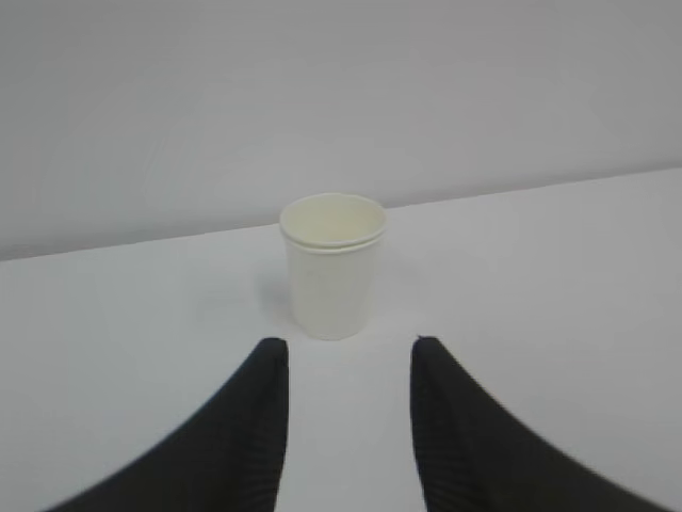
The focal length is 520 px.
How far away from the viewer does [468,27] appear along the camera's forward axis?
0.502 m

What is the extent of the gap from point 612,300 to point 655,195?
0.249 meters

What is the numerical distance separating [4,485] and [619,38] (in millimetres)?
649

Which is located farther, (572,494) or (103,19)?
(103,19)

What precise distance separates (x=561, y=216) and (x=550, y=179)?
107 millimetres

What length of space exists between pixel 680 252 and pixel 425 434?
19.24 inches

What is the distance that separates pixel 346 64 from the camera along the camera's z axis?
1.580 feet

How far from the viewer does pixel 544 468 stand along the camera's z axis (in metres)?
0.069

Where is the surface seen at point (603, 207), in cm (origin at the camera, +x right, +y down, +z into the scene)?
(28.3, -3.3, 57.0)

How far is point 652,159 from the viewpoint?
2.233 ft

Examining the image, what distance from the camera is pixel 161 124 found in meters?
0.457

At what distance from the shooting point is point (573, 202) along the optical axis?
0.580 meters

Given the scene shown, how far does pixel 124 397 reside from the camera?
1.056 ft

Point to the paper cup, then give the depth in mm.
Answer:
[331, 266], 333 mm

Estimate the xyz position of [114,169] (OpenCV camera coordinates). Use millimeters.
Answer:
(-200, -61, 466)

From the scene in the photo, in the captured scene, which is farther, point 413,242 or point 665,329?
point 413,242

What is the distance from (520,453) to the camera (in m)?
0.073

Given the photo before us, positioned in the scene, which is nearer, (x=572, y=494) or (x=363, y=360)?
(x=572, y=494)
